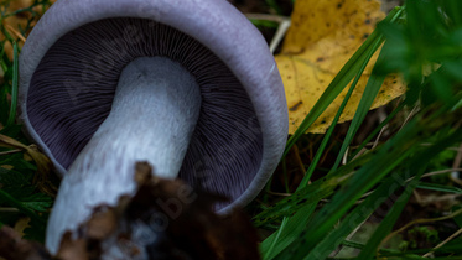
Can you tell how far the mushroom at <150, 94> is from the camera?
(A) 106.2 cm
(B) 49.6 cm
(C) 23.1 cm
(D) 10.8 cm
C
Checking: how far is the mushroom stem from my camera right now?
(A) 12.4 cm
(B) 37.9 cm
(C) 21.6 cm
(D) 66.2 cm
C
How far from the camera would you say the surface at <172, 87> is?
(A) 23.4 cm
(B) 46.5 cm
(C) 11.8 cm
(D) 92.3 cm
A
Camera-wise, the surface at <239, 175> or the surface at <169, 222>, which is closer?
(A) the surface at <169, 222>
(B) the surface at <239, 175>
A
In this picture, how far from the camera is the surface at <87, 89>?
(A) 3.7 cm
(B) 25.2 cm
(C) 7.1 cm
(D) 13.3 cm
B
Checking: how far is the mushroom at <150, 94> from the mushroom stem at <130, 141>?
2.0 cm
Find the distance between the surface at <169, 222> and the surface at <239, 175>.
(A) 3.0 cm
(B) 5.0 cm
B
